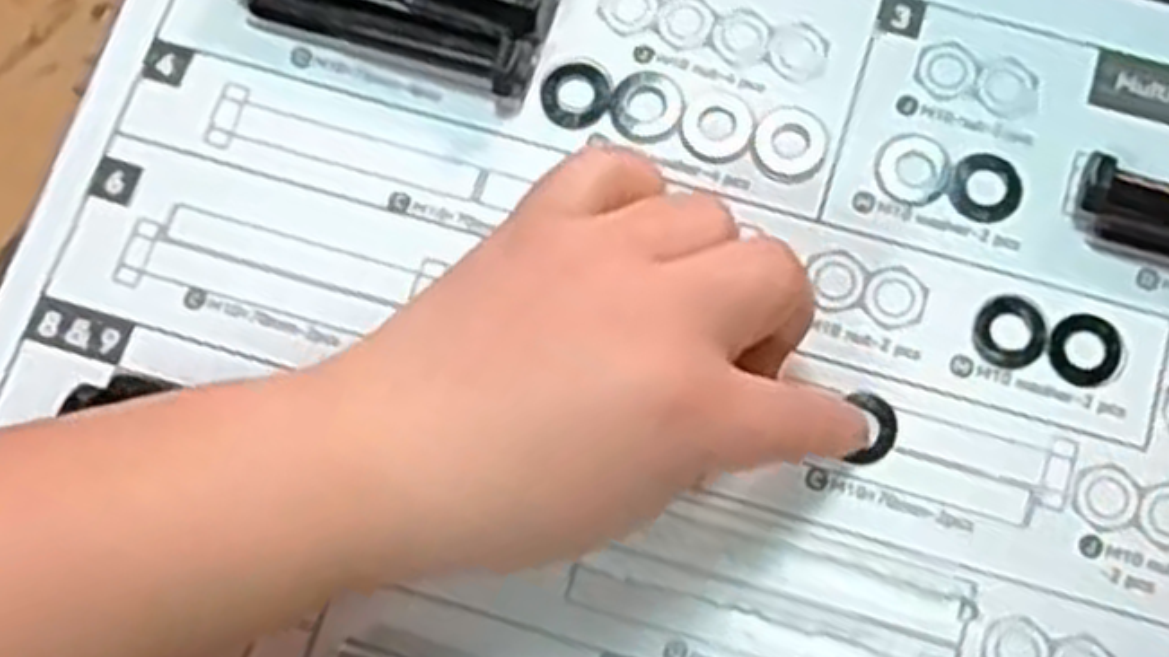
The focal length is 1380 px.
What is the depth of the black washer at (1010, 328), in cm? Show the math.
Edges: (972, 332), (1047, 332)
Real size ≈ 2.0 cm
Apparent size = 1047 - 972 = 75 px
Depth = focal length * real size / apparent size = 1380 * 2.0 / 75 = 36.8 cm
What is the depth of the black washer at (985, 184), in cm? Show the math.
Edges: (948, 188), (1023, 188)
Real size ≈ 2.0 cm
Apparent size = 1023 - 948 = 75 px
Depth = focal length * real size / apparent size = 1380 * 2.0 / 75 = 36.8 cm
